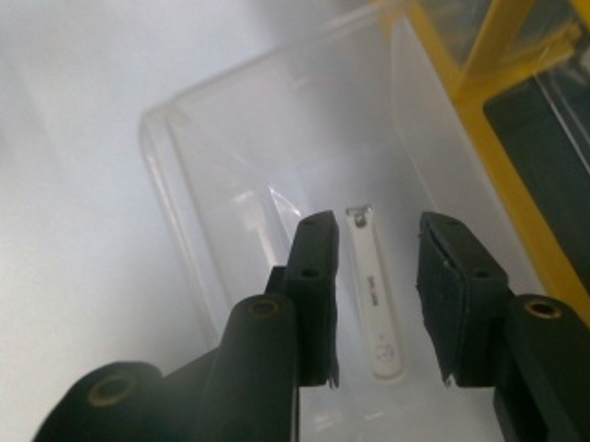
the white nail clipper near (373, 297) longest dimension:
0.068 m
the white nail clipper near (373, 297) depth (from camera):
0.156 m
width (the white nail clipper near (373, 297)):
0.012 m
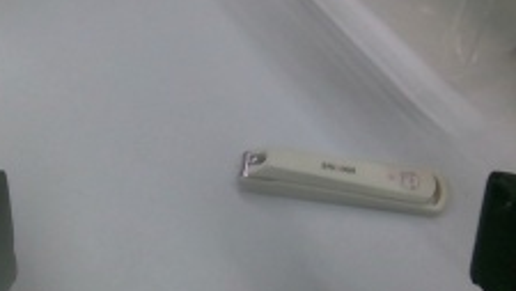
the white nail clipper near (283, 172) depth (from camera):
0.176 m
